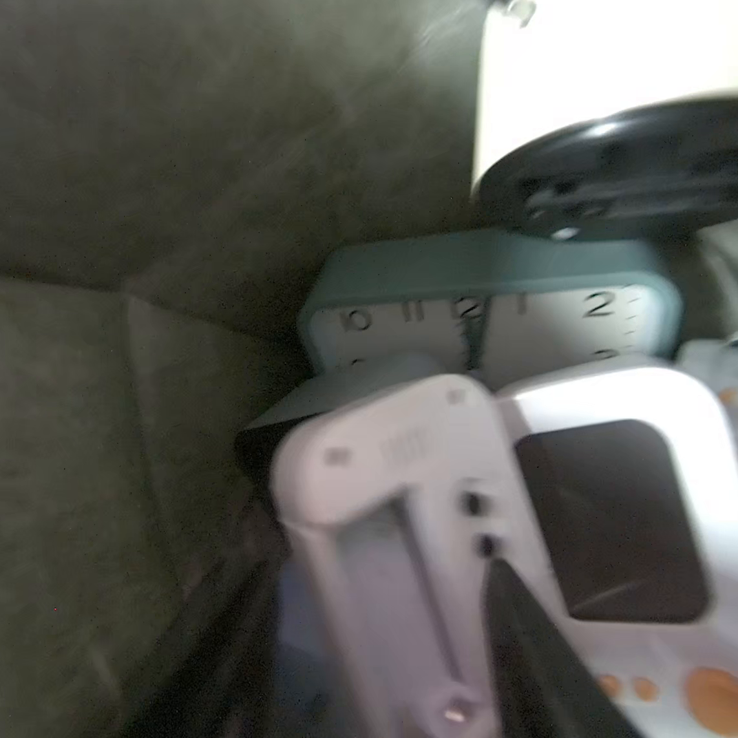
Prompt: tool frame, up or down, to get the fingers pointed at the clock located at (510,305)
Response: up

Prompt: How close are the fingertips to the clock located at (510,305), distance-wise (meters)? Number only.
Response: 0.110

